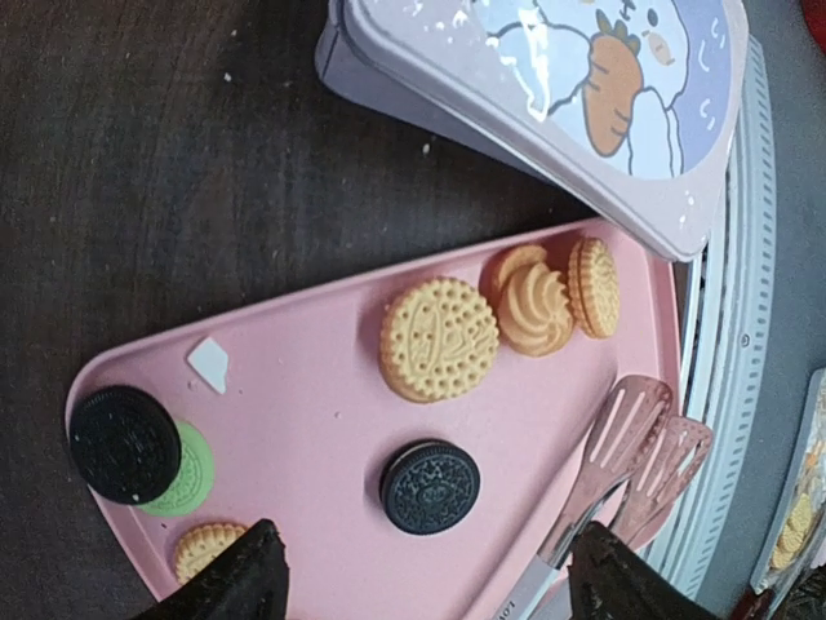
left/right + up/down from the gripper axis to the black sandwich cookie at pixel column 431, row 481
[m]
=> Aligning the claw with the black sandwich cookie at pixel column 431, row 481 in gripper coordinates takes 0.002 meters to the right and 0.050 meters down.
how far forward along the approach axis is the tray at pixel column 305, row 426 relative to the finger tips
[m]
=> The tray at pixel column 305, row 426 is 0.075 meters ahead.
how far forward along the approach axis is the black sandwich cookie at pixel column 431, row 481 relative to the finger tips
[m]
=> The black sandwich cookie at pixel column 431, row 481 is 0.073 meters ahead.
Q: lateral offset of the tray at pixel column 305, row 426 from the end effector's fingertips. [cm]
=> Something like 5.1 centimeters to the left.
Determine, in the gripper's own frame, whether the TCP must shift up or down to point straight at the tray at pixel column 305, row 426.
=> For pointing at the tray at pixel column 305, row 426, the required vertical shift in the end effector's frame is down.
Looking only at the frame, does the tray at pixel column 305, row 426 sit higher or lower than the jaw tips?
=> In the frame, the tray at pixel column 305, row 426 appears higher than the jaw tips.
